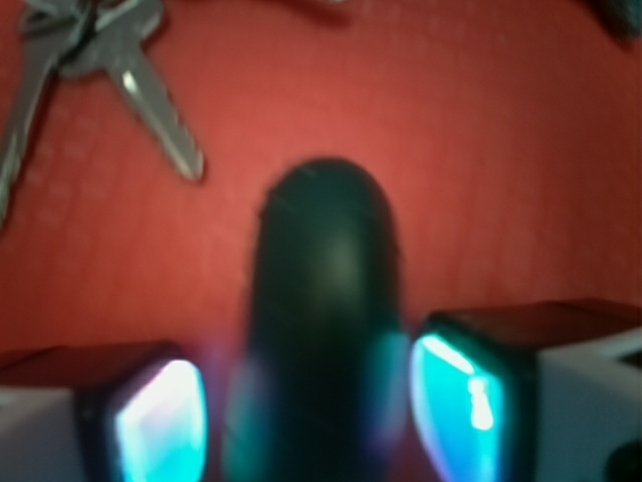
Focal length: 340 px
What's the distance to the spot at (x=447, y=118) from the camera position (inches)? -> 3.9
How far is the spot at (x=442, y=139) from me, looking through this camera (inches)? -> 3.9
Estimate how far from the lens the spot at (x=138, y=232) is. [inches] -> 3.6
